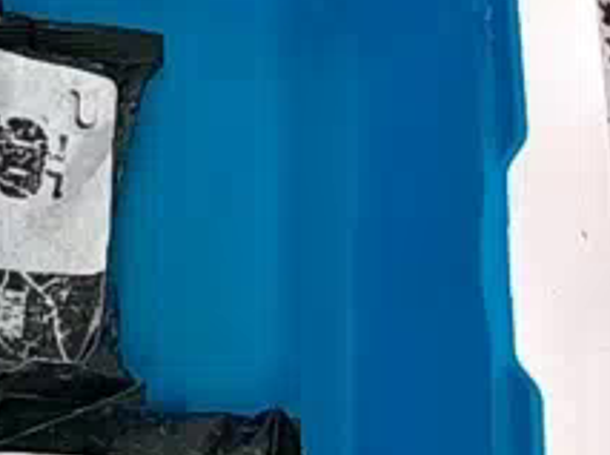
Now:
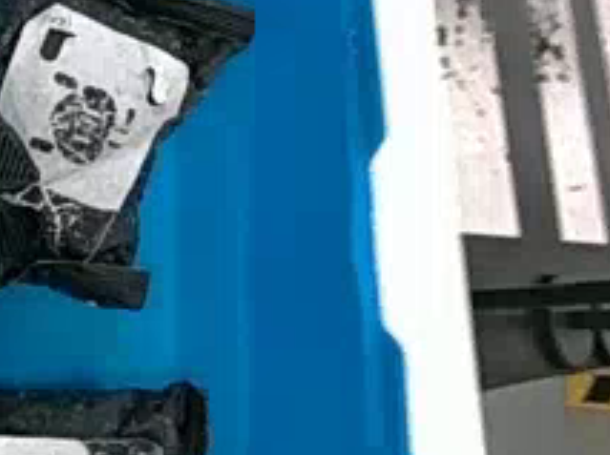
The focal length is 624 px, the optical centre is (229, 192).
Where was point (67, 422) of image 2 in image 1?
[148, 446]
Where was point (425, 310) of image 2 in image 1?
[574, 334]
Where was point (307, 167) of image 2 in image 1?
[430, 171]
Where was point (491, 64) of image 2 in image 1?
out of view
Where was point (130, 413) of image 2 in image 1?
[217, 441]
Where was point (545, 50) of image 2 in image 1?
out of view
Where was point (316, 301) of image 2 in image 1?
[436, 326]
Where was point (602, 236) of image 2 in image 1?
out of view
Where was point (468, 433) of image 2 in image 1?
out of view
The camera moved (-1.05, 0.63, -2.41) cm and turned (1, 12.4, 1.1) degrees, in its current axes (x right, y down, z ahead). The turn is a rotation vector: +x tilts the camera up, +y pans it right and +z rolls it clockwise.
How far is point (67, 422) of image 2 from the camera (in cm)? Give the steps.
Same point in image 1: (148, 446)
Lens distortion: small
Without the rotation = (148, 446) rotated by (-1, -12.4, -1.1) degrees = (9, 476)
Parallax in x = 9 - 67 = -58 px
Pixels from centre = 9 - 229 = -220 px
Depth = (focal length * move right - pixels from centre * move ahead) / parallax = (624 * (-1.05) - (-220) * (-2.41)) / (-58) = (-655.2 - 530.2) / (-58) = -1185.4 / (-58) = 20.4 cm
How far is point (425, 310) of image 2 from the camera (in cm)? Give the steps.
Same point in image 1: (574, 334)
Lens distortion: small
Without the rotation = (574, 334) rotated by (-1, -12.4, -1.1) degrees = (418, 328)
Parallax in y = 328 - 310 = 18 px
Pixels from centre = 328 - 192 = 136 px
Depth = (focal length * move down - pixels from centre * move ahead) / parallax = (624 * 0.63 - 136 * (-2.41)) / 18 = (393.12 - (-327.76)) / 18 = 720.88 / 18 = 40.0 cm
